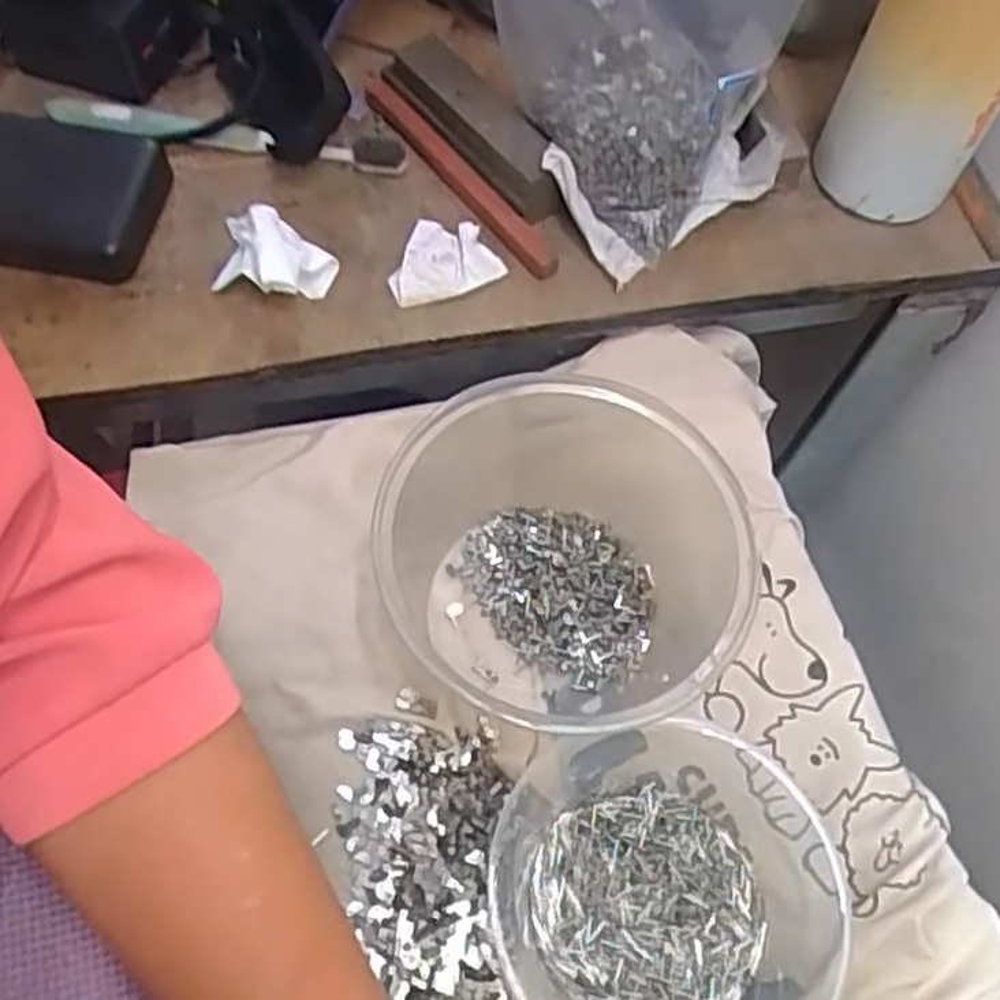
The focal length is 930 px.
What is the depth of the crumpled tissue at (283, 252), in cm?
43.2
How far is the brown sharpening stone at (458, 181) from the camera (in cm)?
46.2
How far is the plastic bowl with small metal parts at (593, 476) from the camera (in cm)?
39.1
